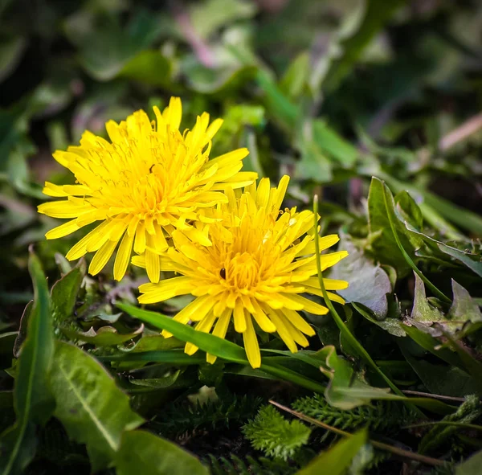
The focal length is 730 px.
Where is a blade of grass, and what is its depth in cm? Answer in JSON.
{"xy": [215, 346], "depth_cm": 13.4}
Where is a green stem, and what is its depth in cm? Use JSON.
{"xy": [337, 317], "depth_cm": 13.6}
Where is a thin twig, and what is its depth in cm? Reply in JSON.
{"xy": [372, 442], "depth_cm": 13.1}
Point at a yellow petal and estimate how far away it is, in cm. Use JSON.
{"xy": [251, 344], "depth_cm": 13.2}
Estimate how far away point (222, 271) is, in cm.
13.6
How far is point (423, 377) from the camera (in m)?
0.141
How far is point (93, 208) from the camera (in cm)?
14.2
